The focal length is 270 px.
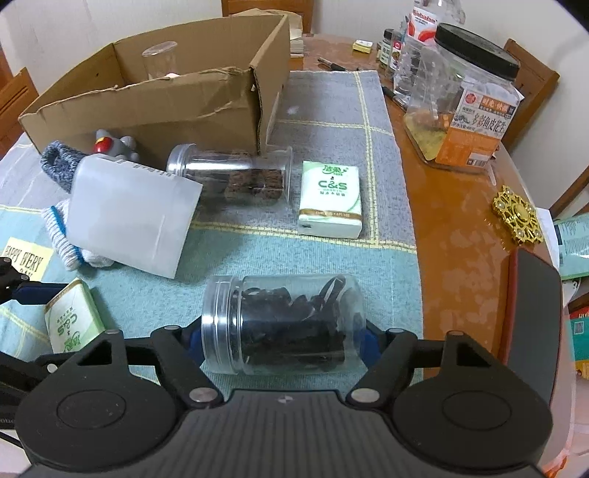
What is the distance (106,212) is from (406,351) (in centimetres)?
16.7

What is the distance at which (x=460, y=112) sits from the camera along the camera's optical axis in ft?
0.609

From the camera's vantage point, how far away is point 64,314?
145 millimetres

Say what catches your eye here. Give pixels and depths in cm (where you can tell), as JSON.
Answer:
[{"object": "tissue pack", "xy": [74, 320], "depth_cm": 14.4}, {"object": "glass", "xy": [160, 59]}]

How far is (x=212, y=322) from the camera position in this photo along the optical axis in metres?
0.109

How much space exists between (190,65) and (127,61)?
0.388 ft

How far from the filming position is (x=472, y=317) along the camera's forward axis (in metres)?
0.168

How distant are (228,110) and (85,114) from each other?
0.446 ft

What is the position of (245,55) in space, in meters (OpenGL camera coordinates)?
(-0.059, 0.271, -0.305)

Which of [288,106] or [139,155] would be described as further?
[288,106]

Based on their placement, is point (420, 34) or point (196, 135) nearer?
point (196, 135)

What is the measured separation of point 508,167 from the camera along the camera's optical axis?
26.3 centimetres

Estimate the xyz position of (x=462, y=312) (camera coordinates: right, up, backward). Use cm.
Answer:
(13.1, -4.6, -17.1)

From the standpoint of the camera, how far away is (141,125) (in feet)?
0.594

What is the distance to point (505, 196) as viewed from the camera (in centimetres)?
22.2

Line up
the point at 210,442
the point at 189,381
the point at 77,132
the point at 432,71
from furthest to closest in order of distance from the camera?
the point at 432,71 > the point at 77,132 > the point at 189,381 > the point at 210,442

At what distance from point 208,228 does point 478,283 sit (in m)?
0.222

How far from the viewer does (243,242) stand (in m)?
0.200
